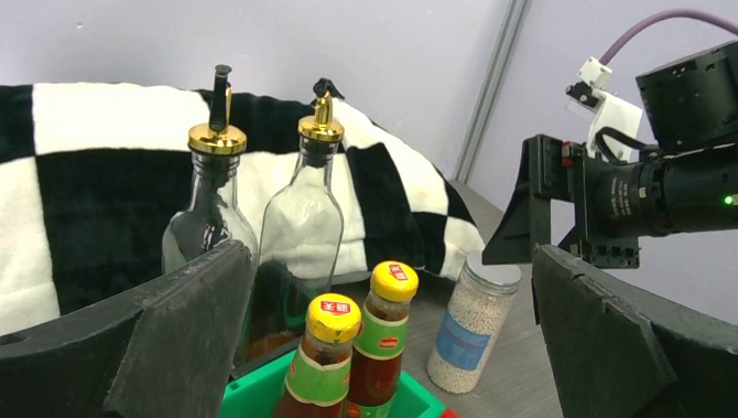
Comparing the surface at [528, 171] with the surface at [593, 11], the object at greater depth is the surface at [593, 11].
The surface at [552, 341] is at a depth of 5.1in.
Looking through the camera, the surface at [138, 38] is about 24.3in away.
The estimated depth of the surface at [516, 203] from the camera is 15.3in.
Of the surface at [377, 55] and the surface at [430, 242], the one in front from the camera's view is the surface at [430, 242].
Taking depth into account, the surface at [593, 11] and the surface at [138, 38] are 27.5in apart.
